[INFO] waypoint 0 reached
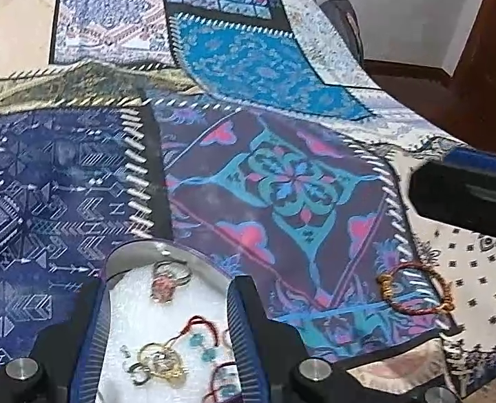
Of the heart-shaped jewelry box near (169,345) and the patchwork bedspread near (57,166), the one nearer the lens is the heart-shaped jewelry box.
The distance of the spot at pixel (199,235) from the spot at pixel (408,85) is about 204 centimetres.
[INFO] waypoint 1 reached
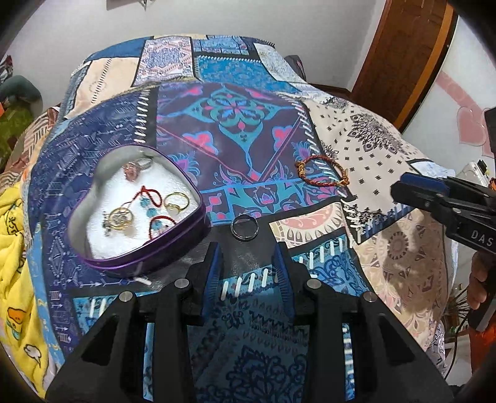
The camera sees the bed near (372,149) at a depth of 20 centimetres.
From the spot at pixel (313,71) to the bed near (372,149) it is 177 centimetres.
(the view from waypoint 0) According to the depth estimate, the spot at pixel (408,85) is 201 centimetres from the camera.
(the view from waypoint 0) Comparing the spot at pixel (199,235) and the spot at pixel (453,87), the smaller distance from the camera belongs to the spot at pixel (199,235).
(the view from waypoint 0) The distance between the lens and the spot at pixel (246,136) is 32 centimetres.
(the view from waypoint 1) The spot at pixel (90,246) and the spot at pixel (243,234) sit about 12 centimetres from each other.
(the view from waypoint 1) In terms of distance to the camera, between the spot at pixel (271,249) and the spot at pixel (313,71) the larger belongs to the spot at pixel (313,71).
